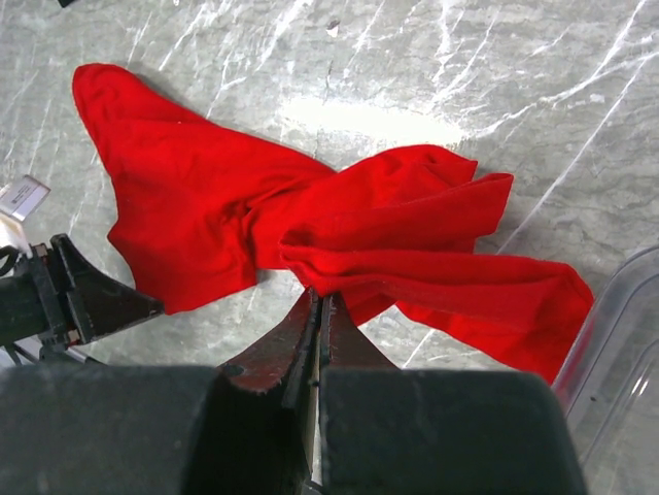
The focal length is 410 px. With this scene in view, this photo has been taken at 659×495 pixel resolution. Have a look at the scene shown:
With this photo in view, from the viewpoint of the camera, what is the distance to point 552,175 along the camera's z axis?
28.1 centimetres

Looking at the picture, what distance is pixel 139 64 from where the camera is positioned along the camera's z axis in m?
0.423

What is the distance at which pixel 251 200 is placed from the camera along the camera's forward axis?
355 millimetres

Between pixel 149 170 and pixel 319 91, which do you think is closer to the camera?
pixel 319 91

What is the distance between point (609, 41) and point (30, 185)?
1.549 feet

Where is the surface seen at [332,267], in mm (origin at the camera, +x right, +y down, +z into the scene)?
(-2, 7, 139)

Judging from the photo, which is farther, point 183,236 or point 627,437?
point 183,236

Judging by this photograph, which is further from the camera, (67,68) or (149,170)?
(67,68)

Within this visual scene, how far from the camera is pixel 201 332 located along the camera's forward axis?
0.439 meters

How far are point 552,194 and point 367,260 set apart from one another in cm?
20.0

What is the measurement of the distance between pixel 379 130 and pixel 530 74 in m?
0.114

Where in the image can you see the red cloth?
[391,252]

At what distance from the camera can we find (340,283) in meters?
0.139

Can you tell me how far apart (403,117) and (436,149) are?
0.042 meters

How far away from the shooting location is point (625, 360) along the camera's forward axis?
0.277 m

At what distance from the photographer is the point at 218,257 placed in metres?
0.385

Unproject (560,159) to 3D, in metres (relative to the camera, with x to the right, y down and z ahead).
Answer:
(0.154, -0.059, 0.277)

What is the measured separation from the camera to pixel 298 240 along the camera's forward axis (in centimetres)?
14.3
